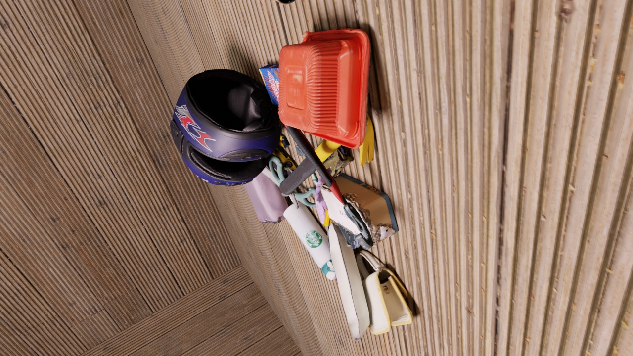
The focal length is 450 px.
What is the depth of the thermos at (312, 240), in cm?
119.3
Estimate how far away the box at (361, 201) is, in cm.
85.4
